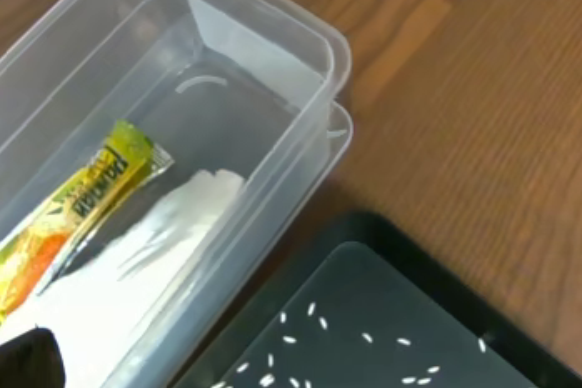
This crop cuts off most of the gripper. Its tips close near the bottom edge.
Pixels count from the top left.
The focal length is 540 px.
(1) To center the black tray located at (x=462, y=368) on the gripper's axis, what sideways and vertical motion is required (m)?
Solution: 0.074 m to the right and 0.138 m down
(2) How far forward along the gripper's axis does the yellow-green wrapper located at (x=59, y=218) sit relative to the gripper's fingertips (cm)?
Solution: 18.7 cm
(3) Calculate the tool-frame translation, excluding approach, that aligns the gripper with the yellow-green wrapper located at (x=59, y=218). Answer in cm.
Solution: 14.5 cm to the left and 7.0 cm down
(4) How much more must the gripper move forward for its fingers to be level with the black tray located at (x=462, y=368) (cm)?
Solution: 14.8 cm
